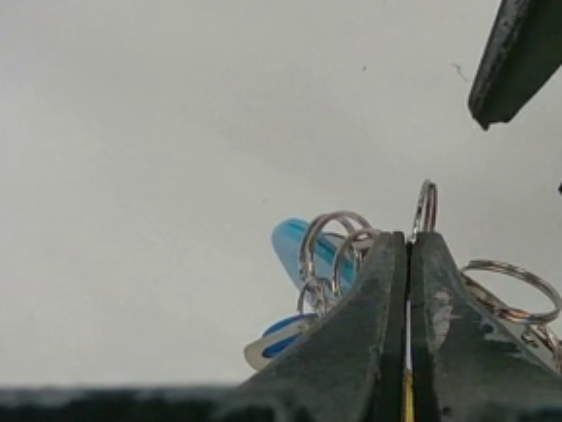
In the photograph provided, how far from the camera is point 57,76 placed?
1.746 feet

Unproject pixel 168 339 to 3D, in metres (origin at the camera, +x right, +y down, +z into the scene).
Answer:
(-0.051, 0.059, 0.377)

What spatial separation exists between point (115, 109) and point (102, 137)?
0.022 meters

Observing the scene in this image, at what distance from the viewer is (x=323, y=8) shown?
0.491 m

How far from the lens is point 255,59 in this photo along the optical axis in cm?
48.1

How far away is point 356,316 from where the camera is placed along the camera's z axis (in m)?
0.101

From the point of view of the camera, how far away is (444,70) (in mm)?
424

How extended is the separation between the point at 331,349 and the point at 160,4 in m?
0.493

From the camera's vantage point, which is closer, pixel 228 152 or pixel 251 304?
pixel 251 304

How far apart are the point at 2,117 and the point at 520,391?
1.630 ft

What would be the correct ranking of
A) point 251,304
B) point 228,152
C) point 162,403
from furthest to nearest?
point 228,152 > point 251,304 > point 162,403

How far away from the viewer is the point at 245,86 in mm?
468

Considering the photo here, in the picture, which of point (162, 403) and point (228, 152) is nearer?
point (162, 403)

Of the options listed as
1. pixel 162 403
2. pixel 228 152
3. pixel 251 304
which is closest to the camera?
pixel 162 403

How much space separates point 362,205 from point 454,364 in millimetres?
305

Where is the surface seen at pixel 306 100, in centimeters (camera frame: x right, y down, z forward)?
(1.5, -6.5, 44.5)

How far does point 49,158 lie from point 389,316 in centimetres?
41.3

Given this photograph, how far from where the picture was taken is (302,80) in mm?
457

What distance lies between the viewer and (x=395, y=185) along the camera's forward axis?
387 mm

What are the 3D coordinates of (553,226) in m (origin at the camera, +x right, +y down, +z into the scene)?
(0.127, 0.008, 0.342)

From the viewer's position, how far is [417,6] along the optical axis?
0.465 meters

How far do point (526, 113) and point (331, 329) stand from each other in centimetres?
32.1
